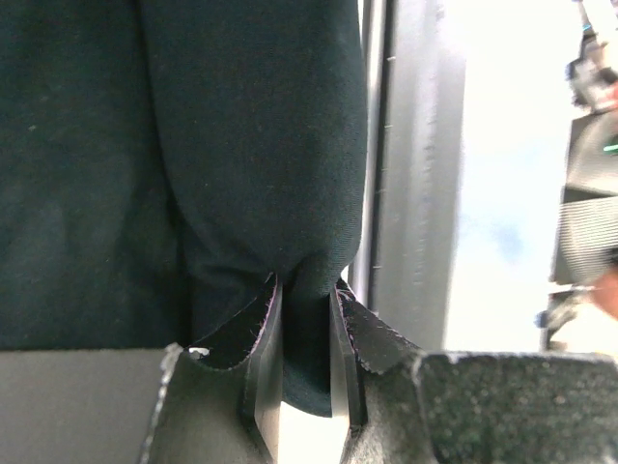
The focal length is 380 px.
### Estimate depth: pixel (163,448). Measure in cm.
3 centimeters.

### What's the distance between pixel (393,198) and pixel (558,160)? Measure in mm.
That's roughly 560 millimeters.

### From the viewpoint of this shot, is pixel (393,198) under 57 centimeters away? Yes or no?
Yes.

